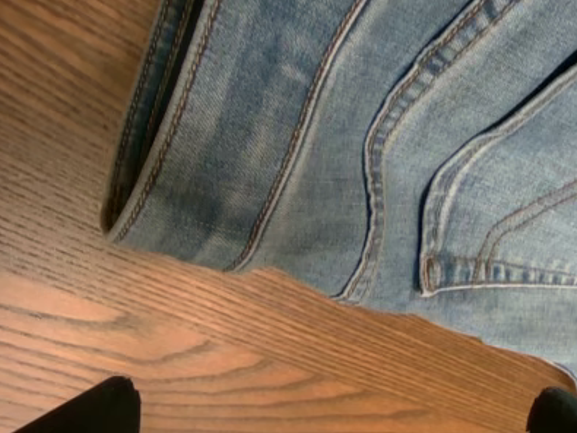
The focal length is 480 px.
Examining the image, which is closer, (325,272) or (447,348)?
(325,272)

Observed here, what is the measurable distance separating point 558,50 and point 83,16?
18.2 centimetres

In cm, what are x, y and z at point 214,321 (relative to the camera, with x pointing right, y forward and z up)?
(-3.4, 22.0, -4.8)

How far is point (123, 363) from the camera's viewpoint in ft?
0.72

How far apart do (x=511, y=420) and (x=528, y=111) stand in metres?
0.21

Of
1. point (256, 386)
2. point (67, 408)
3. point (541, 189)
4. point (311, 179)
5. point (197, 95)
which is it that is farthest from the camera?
point (256, 386)

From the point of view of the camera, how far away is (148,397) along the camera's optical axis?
0.23 m

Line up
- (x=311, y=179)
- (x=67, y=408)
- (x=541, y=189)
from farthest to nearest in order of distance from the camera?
(x=541, y=189) > (x=311, y=179) > (x=67, y=408)

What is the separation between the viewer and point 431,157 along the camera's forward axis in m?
0.20

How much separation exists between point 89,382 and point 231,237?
0.314 feet

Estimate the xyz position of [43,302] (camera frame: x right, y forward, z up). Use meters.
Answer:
(-0.098, 0.200, -0.035)

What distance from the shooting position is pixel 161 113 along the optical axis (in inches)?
6.86

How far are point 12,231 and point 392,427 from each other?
221 millimetres

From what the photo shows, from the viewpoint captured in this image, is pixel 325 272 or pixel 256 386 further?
pixel 256 386

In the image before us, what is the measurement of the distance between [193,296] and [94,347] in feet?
0.16

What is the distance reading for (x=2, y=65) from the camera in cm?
16.4

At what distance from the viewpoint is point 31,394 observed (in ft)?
0.71

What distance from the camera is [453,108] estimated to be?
0.19m

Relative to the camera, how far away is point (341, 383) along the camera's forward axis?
251 millimetres

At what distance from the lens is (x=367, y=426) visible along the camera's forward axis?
0.881ft

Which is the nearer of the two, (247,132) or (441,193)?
(247,132)

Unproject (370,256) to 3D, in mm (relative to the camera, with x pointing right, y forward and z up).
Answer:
(37, 212, -18)

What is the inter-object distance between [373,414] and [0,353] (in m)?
0.19
